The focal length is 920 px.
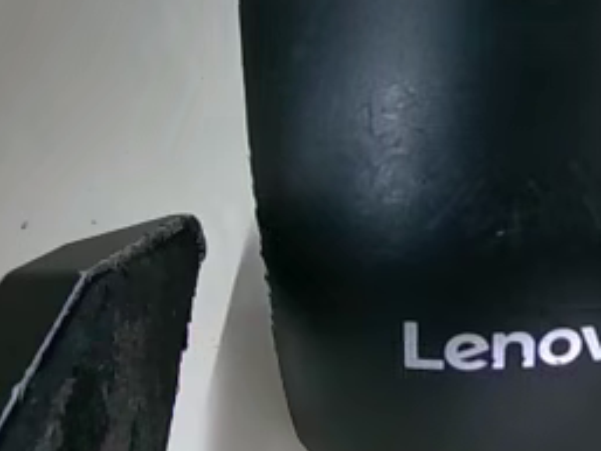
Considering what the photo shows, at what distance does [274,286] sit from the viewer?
98 mm

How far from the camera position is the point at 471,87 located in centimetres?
8.5

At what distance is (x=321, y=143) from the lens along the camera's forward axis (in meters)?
0.091

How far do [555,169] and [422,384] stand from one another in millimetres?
24

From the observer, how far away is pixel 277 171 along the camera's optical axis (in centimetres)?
9.5

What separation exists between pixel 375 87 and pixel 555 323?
1.11 inches

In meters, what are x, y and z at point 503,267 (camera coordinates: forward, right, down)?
(0.082, 0.019, 0.004)

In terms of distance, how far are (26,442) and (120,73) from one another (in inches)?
2.81

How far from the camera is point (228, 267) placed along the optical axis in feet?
0.389

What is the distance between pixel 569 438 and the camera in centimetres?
8.5

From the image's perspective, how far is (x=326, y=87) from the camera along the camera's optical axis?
0.091m

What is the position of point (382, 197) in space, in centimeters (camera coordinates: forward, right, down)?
(8.7, 0.8, -0.3)

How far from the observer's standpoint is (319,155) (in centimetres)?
9.1

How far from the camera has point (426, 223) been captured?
85 mm

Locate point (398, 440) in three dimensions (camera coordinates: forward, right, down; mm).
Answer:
(90, 10, 21)
